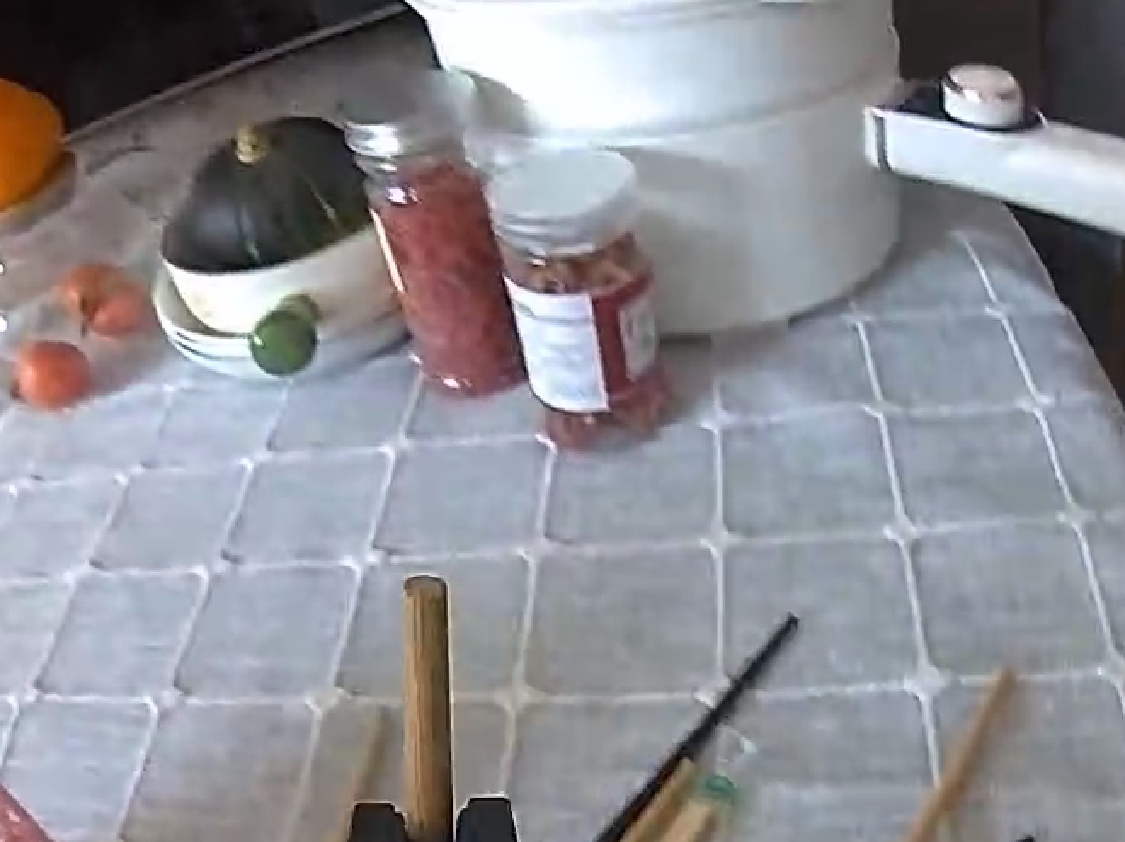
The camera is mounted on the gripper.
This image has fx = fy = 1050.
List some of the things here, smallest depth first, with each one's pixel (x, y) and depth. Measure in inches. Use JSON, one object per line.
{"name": "glass jar", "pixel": [579, 281], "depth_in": 15.4}
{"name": "glass jar", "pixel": [429, 206], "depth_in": 16.7}
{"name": "dark green pumpkin", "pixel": [286, 189], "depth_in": 19.7}

